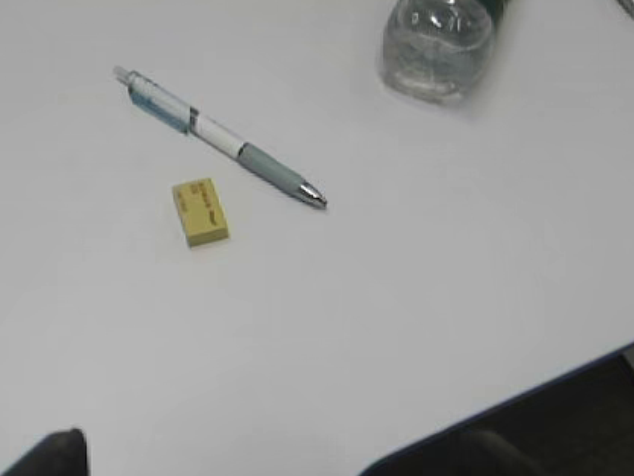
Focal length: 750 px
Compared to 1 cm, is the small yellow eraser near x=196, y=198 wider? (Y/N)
Y
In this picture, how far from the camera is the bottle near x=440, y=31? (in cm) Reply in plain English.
The estimated depth of the bottle near x=440, y=31 from the camera is 39.6 cm.
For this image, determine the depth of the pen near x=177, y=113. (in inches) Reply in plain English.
The estimated depth of the pen near x=177, y=113 from the camera is 16.3 in.
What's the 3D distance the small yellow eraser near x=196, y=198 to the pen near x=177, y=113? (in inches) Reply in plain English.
The Euclidean distance from the small yellow eraser near x=196, y=198 to the pen near x=177, y=113 measures 2.4 in.
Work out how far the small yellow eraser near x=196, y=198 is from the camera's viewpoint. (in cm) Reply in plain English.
The distance from the camera to the small yellow eraser near x=196, y=198 is 38.3 cm.
